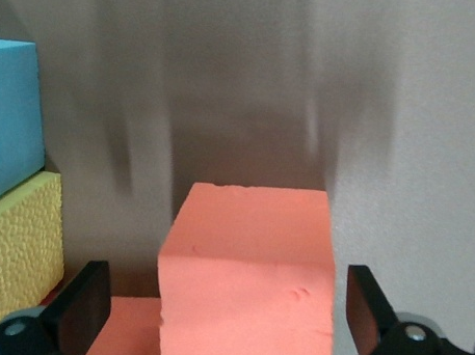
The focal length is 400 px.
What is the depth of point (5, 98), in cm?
16.0
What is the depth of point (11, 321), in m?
0.11
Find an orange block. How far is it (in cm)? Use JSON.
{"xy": [247, 264], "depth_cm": 13.1}
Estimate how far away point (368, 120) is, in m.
0.17
